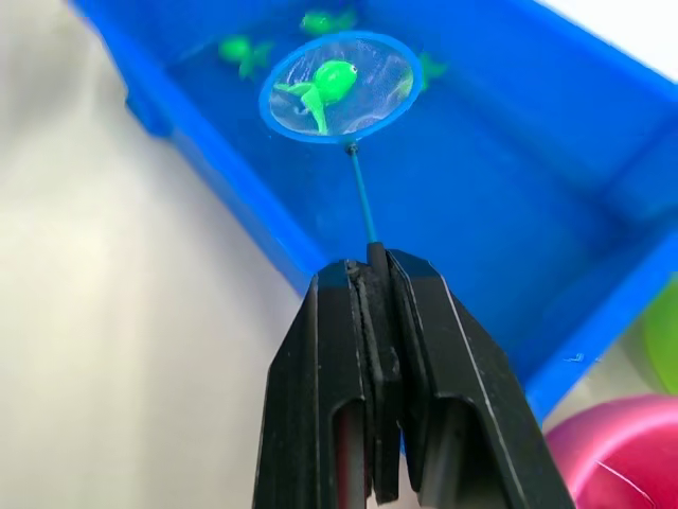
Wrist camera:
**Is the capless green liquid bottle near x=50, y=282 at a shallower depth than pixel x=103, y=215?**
Capless green liquid bottle not found.

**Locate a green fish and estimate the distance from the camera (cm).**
x=322, y=83, 19.8 cm

